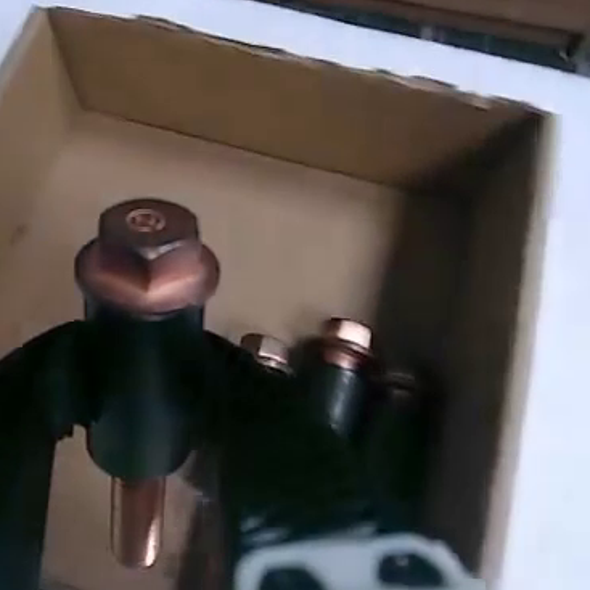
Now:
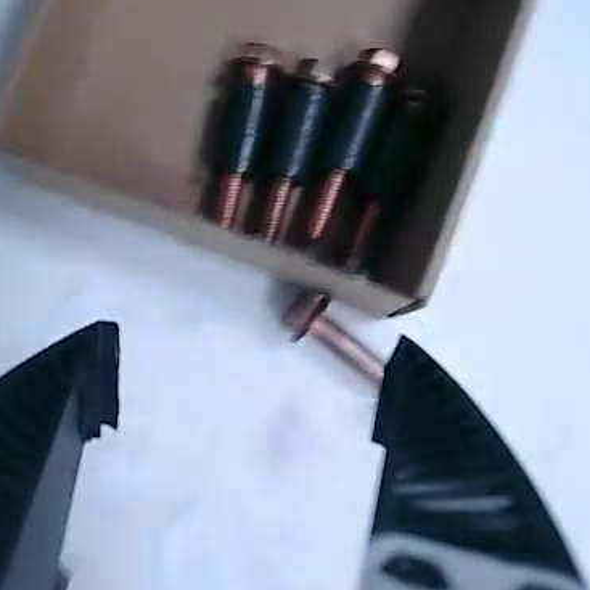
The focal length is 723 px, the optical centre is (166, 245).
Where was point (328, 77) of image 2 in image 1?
[280, 360]
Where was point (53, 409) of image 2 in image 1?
on the gripper
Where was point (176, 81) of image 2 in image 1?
hidden
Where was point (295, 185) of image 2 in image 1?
hidden
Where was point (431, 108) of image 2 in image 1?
[424, 397]
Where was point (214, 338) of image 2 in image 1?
out of view
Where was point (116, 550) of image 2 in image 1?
out of view
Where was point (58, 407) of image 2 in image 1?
on the gripper
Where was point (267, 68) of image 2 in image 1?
hidden
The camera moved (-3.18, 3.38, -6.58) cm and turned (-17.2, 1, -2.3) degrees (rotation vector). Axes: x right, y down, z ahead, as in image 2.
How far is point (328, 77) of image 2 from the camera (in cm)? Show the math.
In image 1: (280, 360)
Lens distortion: small
With the camera's turn undone = (280, 360) rotated by (17.2, -1, 2.3) degrees = (266, 146)
Parallax in y = 146 − 77 = 69 px
Pixels from centre = 146 − 245 = -99 px
Depth = (focal length × move down − pixels from centre × move ahead) / parallax = (723 × 3.38 − (-99) × (-6.58)) / 69 = (2443.74 − 651.42) / 69 = 1792.32 / 69 = 26.0 cm
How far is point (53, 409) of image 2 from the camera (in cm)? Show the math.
In image 1: it moves with the camera, so can't triangulate
Estimated depth ≈ 11.1 cm
